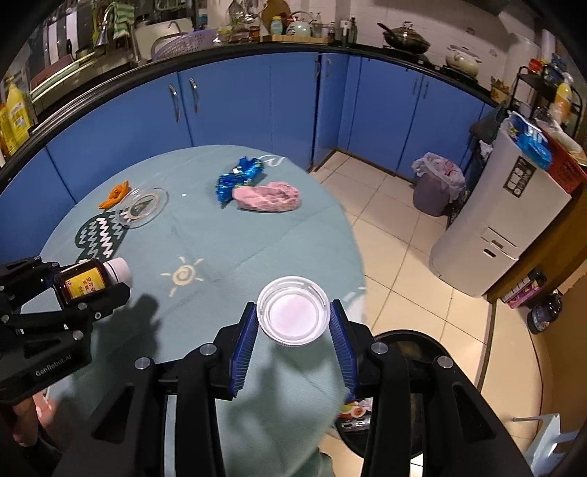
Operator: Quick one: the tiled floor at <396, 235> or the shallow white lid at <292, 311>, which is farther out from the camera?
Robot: The tiled floor
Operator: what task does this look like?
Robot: Taking the lid off a small jar, or putting it back on.
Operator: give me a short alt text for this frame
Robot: Two grippers hold a small jar and a round white lid over a cloth-covered table in a kitchen with blue cabinets.
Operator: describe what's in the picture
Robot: A kitchen seen from above, with blue cabinets along a dark curved counter, a rounded table with a few small items on it, bins on a tiled floor, and two black grippers in the foreground.
